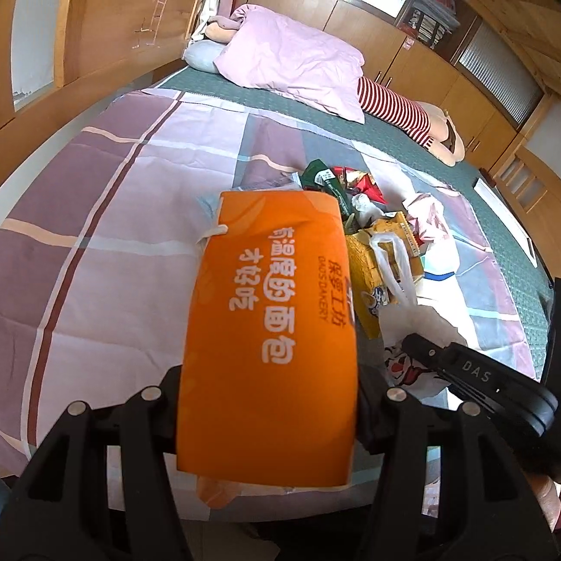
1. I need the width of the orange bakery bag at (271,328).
~60 mm
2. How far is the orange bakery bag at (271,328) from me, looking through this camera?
~85 mm
